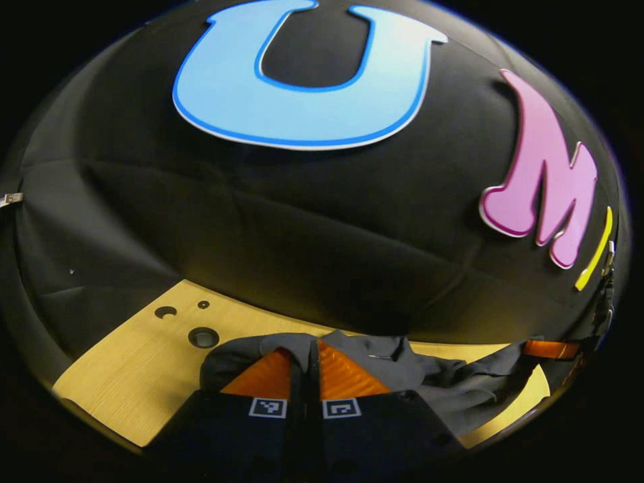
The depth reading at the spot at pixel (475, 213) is twenty-one centimetres.
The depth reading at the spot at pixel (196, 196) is twenty-four centimetres.
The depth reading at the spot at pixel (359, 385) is eight centimetres.
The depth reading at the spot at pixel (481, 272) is twenty-five centimetres.
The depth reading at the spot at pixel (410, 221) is twenty-three centimetres.
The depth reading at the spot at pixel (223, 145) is twenty centimetres.
